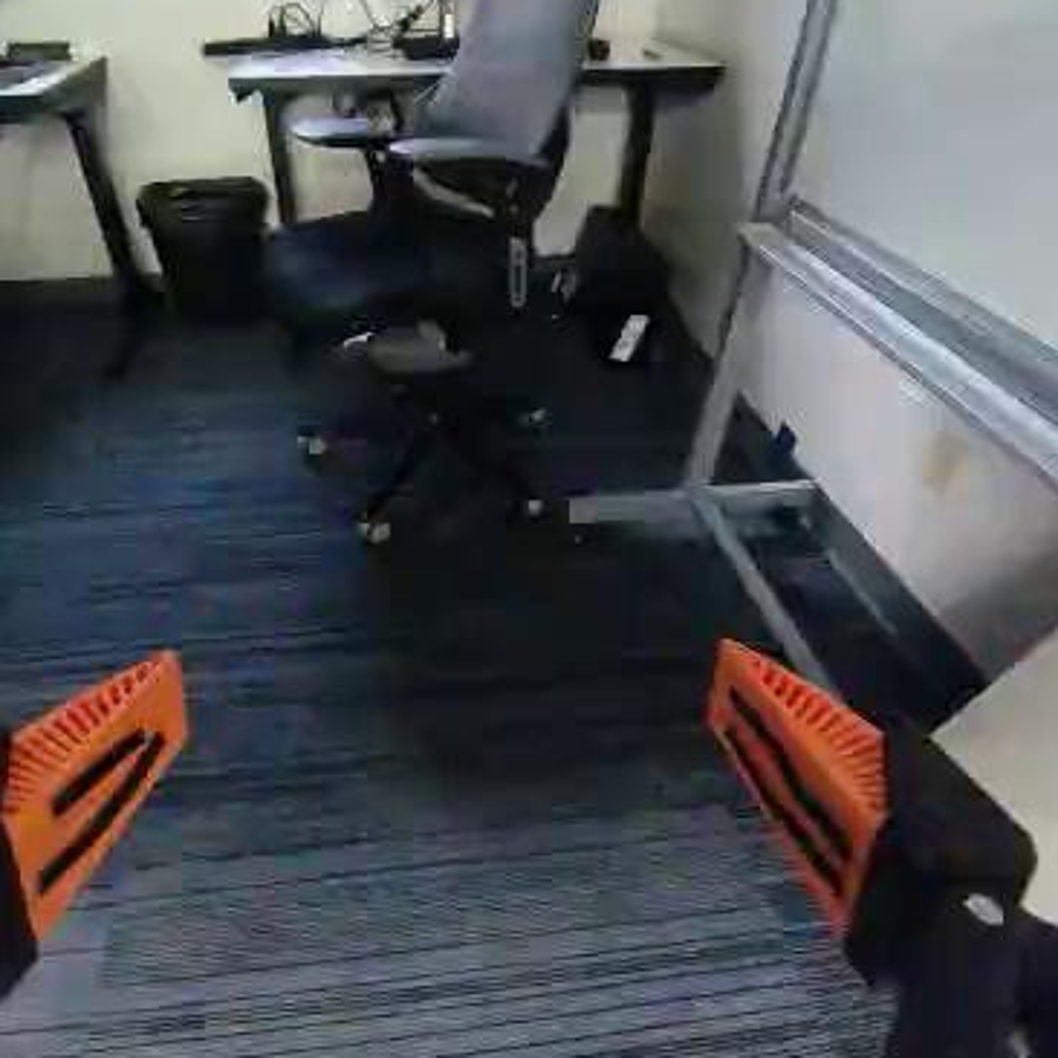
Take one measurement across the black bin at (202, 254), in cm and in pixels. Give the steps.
Real size ≈ 42.8 cm
Edge pixels: (202, 180), (202, 319)
Apparent size = 319 - 180 = 139 px
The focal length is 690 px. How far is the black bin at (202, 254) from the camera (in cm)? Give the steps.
Distance from the camera = focal length × real size / apparent size = 690 × 42.8 / 139 = 212.5 cm
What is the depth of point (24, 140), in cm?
215.9
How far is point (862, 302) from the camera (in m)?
0.837
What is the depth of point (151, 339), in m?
2.214
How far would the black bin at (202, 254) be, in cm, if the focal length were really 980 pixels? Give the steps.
Distance from the camera = focal length × real size / apparent size = 980 × 42.8 / 139 = 301.8 cm
